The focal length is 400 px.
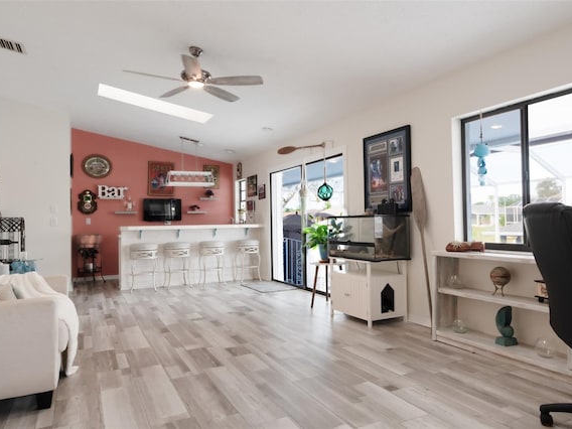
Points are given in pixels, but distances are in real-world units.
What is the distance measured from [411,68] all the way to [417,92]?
47 centimetres

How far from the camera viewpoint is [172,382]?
276 cm

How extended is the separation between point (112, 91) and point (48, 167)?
5.70 feet

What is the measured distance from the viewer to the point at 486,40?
121 inches

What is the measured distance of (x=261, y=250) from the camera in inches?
306

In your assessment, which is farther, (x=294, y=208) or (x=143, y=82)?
(x=294, y=208)

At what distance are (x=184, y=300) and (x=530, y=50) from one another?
4907mm

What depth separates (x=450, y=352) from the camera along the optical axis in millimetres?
3189

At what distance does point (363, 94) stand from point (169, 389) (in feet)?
11.3

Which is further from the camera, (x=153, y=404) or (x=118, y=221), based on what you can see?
(x=118, y=221)

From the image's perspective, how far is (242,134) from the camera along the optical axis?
22.1ft

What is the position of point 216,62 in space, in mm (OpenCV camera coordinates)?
(-699, -1521, 4039)

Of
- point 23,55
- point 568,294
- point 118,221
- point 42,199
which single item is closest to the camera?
point 568,294

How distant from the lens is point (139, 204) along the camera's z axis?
8.60 metres

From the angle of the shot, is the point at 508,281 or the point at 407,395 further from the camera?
the point at 508,281

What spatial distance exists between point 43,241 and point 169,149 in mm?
3295

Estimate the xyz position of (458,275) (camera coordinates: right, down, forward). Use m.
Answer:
(1.63, 0.57, 3.72)

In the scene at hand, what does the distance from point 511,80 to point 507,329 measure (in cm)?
201

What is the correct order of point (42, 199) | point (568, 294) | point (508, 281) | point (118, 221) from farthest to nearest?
1. point (118, 221)
2. point (42, 199)
3. point (508, 281)
4. point (568, 294)

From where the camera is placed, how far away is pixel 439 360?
9.95 feet

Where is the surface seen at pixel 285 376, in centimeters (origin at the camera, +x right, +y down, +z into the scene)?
(0, 113, 281)

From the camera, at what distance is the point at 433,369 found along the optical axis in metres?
2.85

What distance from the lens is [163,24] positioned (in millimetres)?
3398
